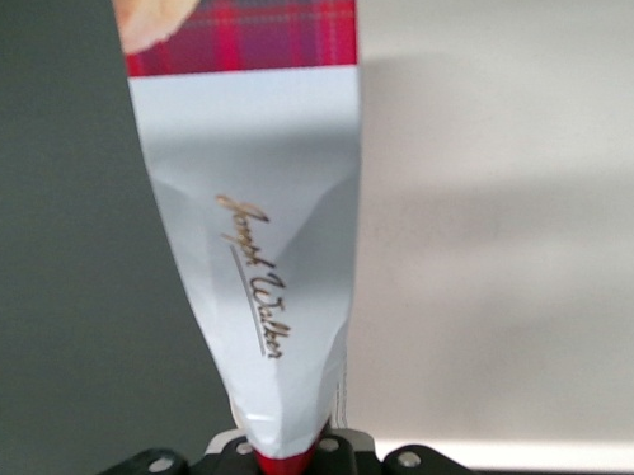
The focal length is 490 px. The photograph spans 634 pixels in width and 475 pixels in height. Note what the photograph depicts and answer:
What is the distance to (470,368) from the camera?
27.5 centimetres

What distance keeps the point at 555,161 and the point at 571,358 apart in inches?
4.18

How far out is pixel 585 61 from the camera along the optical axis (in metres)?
0.233

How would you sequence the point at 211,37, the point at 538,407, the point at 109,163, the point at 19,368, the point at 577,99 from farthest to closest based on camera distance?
the point at 19,368 > the point at 109,163 > the point at 538,407 > the point at 577,99 > the point at 211,37

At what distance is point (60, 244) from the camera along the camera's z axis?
12.76 inches

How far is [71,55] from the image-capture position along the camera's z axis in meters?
0.296

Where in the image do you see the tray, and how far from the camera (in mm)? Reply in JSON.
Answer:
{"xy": [558, 184], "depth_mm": 246}

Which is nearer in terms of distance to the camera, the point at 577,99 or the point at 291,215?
the point at 291,215

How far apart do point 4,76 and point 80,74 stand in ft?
0.179

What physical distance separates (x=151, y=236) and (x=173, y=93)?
0.248 m

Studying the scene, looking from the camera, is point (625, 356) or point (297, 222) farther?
point (625, 356)

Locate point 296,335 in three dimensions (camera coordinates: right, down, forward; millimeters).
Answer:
(-4, 18, 88)

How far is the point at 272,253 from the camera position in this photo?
3.21 inches

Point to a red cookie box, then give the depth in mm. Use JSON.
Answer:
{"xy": [254, 184], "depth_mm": 77}

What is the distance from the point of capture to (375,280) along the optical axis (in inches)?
10.93

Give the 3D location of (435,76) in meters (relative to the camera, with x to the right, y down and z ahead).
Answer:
(0.060, -0.082, 0.250)

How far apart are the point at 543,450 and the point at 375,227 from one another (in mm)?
159

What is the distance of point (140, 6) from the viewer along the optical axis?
7.0 centimetres

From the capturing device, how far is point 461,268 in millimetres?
265
